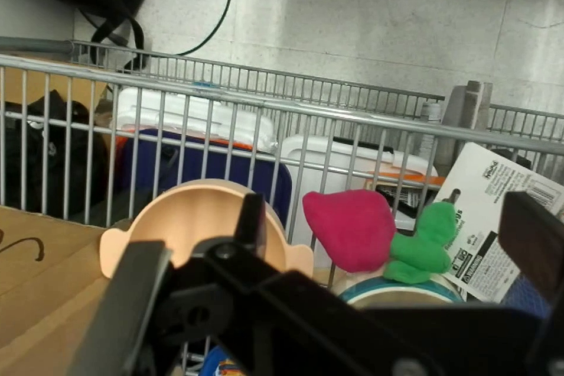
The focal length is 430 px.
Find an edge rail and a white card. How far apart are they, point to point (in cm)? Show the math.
Edge rail: at (308, 108), depth ≈ 34.1 cm
White card: at (485, 234), depth ≈ 32.0 cm
Offset in the image plane ≈ 16.2 cm
Depth offset = 34.1 - 32.0 = 2.1 cm
Total distance = √(offset in the image plane² + depth offset²) = √(16.2² + 2.1²) = 16.3 cm
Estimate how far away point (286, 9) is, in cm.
100.9
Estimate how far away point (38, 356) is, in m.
0.257
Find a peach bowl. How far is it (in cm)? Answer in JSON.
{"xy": [184, 217], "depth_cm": 34.8}
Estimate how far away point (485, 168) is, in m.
0.320
